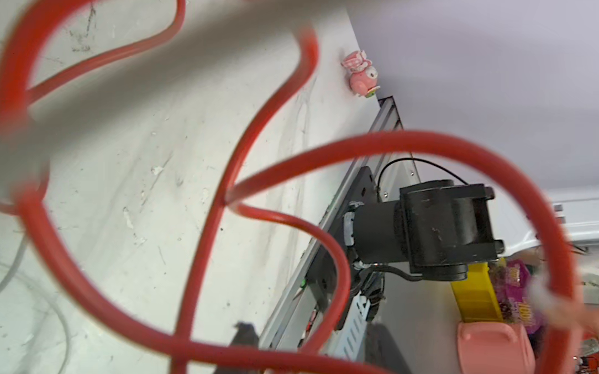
the surface at (x=445, y=320) distance to camera: 72.8 cm
the surface at (x=15, y=314) distance to camera: 17.3 cm
the surface at (x=385, y=264) distance to camera: 43.1 cm
the surface at (x=425, y=39) distance to camera: 58.8 cm
the surface at (x=386, y=51) distance to camera: 62.5 cm
the surface at (x=429, y=294) distance to camera: 66.2 cm
camera-to-surface at (x=534, y=81) distance: 55.6 cm
real distance the surface at (x=429, y=294) to the surface at (x=15, y=314): 61.0 cm
